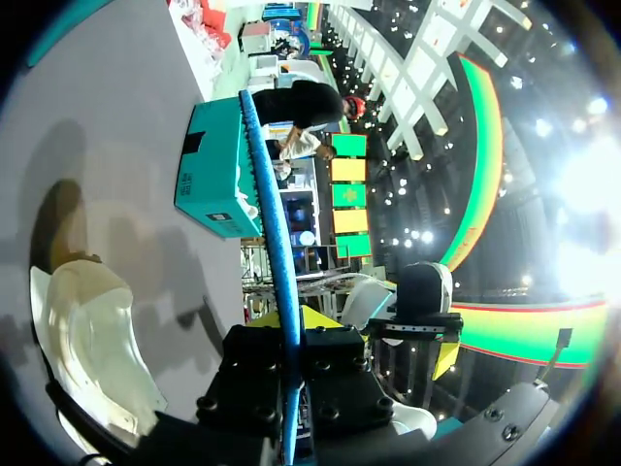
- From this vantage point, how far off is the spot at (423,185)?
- Roughly 4.82 metres from the viewpoint.
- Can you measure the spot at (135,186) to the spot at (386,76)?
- About 7.46 metres, straight-line.
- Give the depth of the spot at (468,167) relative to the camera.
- 3.25 metres or so.
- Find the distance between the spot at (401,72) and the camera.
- 4.04 metres from the camera.
